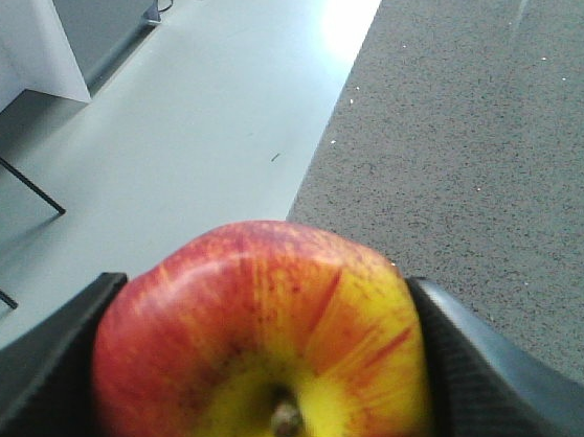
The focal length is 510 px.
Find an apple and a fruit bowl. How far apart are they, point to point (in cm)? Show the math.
Apple: at (270, 336), depth ~ 8.9 cm
Fruit bowl: at (23, 398), depth ~ 7.1 cm
Offset in the image plane ~ 3.4 cm
Depth offset = 8.9 - 7.1 = 1.8 cm
Straight-line distance = sqrt(offset in the image plane**2 + depth offset**2) = sqrt(3.4**2 + 1.8**2) = 3.8 cm
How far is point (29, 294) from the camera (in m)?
1.560
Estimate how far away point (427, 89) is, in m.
0.761
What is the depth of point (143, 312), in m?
0.093
